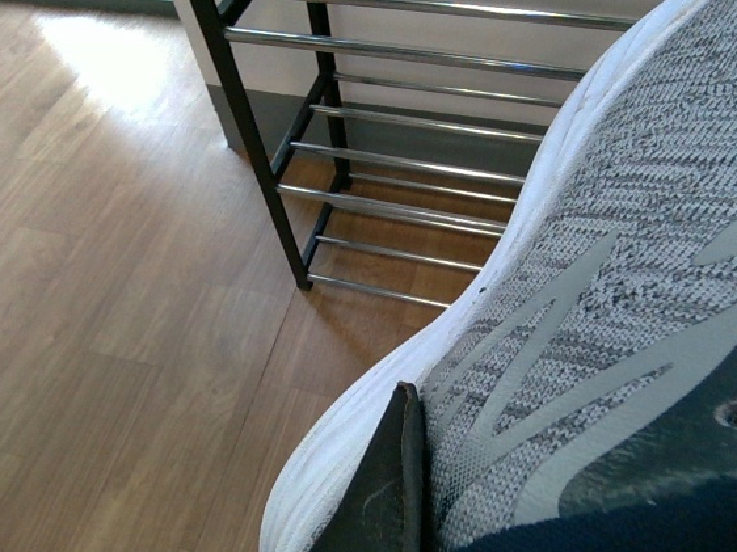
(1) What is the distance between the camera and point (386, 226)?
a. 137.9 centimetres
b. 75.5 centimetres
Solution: b
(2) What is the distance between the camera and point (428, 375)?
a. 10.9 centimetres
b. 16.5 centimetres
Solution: a
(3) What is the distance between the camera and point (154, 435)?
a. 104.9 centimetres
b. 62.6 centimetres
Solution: b
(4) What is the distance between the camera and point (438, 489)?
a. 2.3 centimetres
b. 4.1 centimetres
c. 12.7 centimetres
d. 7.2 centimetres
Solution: d
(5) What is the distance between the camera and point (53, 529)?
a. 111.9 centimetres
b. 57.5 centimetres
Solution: b
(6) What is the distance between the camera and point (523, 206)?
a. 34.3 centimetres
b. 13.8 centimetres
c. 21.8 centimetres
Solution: b
